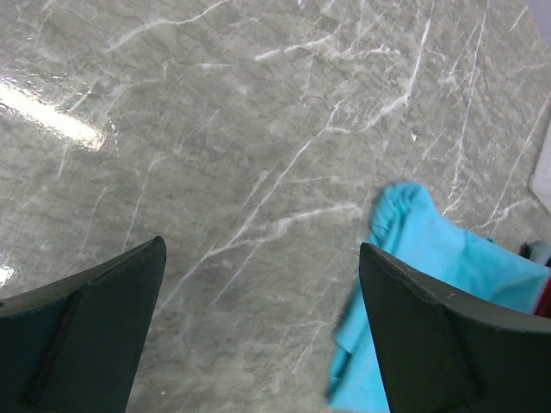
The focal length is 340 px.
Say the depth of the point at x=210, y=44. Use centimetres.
23.4 cm
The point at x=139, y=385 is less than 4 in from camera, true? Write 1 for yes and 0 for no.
0
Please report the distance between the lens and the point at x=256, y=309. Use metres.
0.268 m
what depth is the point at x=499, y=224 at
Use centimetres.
47.0 cm
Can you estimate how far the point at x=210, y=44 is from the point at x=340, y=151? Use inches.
5.5 in
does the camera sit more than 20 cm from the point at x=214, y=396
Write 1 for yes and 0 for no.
1
